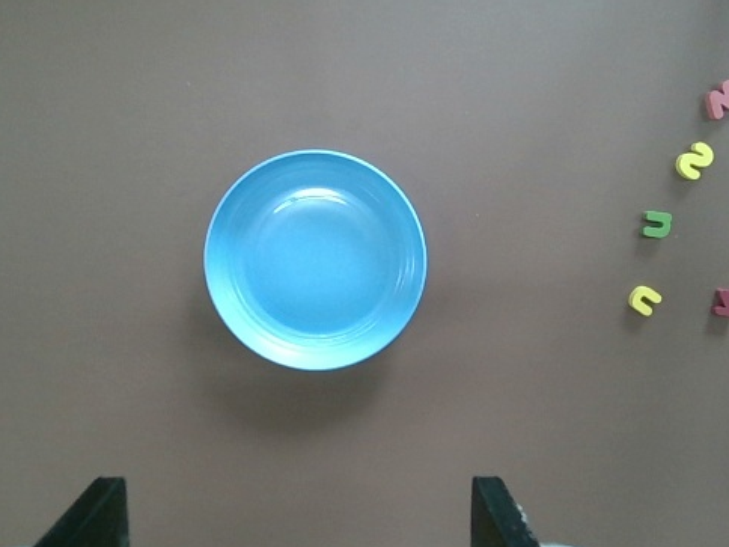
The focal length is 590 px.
<question>Find the distance between the blue plate at (315, 261) and the spot at pixel (514, 86). In cm, please.</question>
<answer>23.8</answer>
<question>Tell me the distance from the camera to the blue plate at (315, 261). In cm, please.</question>
<answer>53.6</answer>
<question>Quick one: depth of the spot at pixel (134, 513), in cm?</question>
<answer>57.0</answer>
